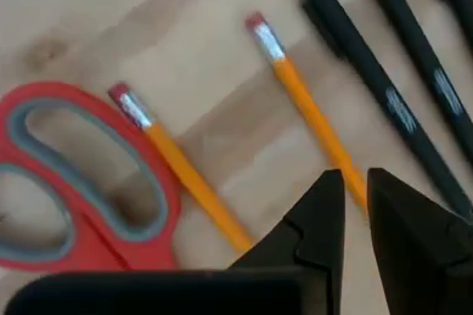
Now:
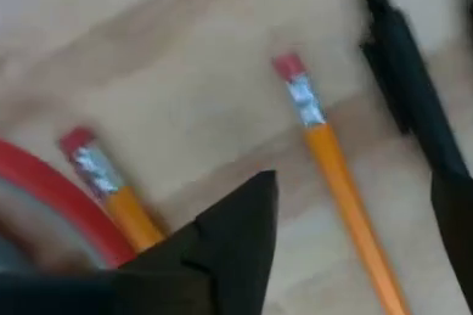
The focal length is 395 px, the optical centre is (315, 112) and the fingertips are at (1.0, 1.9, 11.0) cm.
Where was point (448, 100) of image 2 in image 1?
[365, 35]
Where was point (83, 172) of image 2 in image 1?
[128, 112]
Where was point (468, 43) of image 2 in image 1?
out of view
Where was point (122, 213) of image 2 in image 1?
[158, 144]
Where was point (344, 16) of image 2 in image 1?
out of view
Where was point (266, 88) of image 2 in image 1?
[245, 41]
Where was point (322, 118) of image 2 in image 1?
[285, 57]
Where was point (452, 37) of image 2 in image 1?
out of view
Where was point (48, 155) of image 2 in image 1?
[105, 99]
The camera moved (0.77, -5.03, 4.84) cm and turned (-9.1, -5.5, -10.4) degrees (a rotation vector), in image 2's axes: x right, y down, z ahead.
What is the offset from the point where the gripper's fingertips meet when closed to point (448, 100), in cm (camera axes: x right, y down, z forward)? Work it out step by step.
Same point in image 1: (365, 35)
Lens distortion: small
Corrected for the turn = (365, 35) rotated by (9.1, 5.5, 10.4) degrees = (427, -20)
Parallax in y = -20 - 100 = -120 px
Pixels from centre = -20 - 112 = -132 px
Depth = (focal length · move down - pixels from centre · move ahead) / parallax = (395 · (-5.03) - (-132) · 4.84) / (-120) = (-1986.85 - (-638.88)) / (-120) = -1347.97 / (-120) = 11.2 cm
Right of the camera = (x - centre x) · depth / focal length = (448 - 315) · 11.2 / 395 = 3.8 cm
Down from the camera = (y - centre y) · depth / focal length = (100 - 112) · 11.2 / 395 = -0.3 cm
Offset = (right, down, depth) - fingertips = (3.8, -0.3, 11.2) - (1.0, 1.9, 11.0) = (2.8, -2.2, 0.2) cm
Would the fingertips close on that exact spot? no
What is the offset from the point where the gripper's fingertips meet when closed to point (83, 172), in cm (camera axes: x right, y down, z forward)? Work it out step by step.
Same point in image 1: (128, 112)
Lens distortion: small
Corrected for the turn = (128, 112) rotated by (9.1, 5.5, 10.4) degrees = (178, 20)
Parallax in y = 20 - 172 = -152 px
Pixels from centre = 20 - 112 = -92 px
Depth = (focal length · move down - pixels from centre · move ahead) / parallax = (395 · (-5.03) - (-92) · 4.84) / (-152) = (-1986.85 - (-445.28)) / (-152) = -1541.57 / (-152) = 10.1 cm
Right of the camera = (x - centre x) · depth / focal length = (83 - 315) · 10.1 / 395 = -5.9 cm
Down from the camera = (y - centre y) · depth / focal length = (172 - 112) · 10.1 / 395 = 1.5 cm
Offset = (right, down, depth) - fingertips = (-5.9, 1.5, 10.1) - (1.0, 1.9, 11.0) = (-6.9, -0.4, -0.9) cm
Would the fingertips close on that exact spot? no
